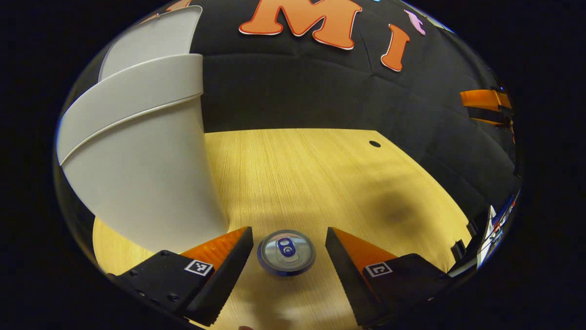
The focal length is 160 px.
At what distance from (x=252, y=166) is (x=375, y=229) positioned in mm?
360

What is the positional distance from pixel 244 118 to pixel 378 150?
1.771 ft

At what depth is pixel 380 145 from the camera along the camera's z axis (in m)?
0.614

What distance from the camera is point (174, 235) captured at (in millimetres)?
153

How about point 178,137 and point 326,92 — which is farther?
point 326,92

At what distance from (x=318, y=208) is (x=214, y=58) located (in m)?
0.528

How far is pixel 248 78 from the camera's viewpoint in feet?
1.300

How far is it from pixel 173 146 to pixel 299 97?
0.484m

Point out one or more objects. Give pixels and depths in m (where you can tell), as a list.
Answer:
- wooden desktop (318, 181): 0.395 m
- white garbage bin (137, 172)
- pop can (286, 252)

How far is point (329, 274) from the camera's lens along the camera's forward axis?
0.201 m

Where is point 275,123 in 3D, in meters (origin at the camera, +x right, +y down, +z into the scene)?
(-0.064, -0.178, 0.574)

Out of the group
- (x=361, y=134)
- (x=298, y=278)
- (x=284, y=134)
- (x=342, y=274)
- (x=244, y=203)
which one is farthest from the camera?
(x=361, y=134)

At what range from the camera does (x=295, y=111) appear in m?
0.552

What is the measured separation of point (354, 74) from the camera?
0.463m

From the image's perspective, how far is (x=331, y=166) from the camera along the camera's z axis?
18.01 inches

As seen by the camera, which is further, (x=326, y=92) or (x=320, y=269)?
(x=326, y=92)

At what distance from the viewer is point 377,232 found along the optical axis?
0.910 feet

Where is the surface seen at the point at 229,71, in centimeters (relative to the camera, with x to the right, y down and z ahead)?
(-18.5, -31.3, 35.5)
